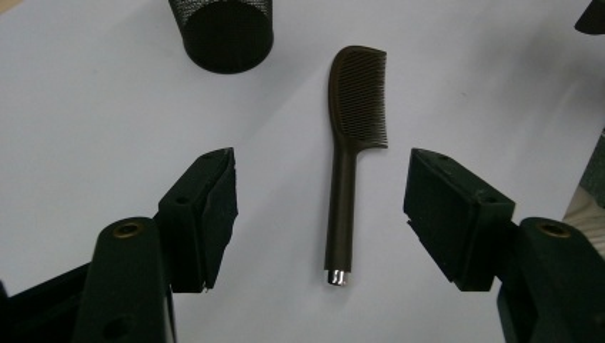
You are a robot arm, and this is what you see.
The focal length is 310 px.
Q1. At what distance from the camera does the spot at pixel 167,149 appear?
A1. 24.8 centimeters

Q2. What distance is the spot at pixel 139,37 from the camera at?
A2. 28.3 centimeters

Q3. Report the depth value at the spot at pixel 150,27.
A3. 28.7 centimeters

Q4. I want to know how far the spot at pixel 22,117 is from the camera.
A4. 24.7 centimeters

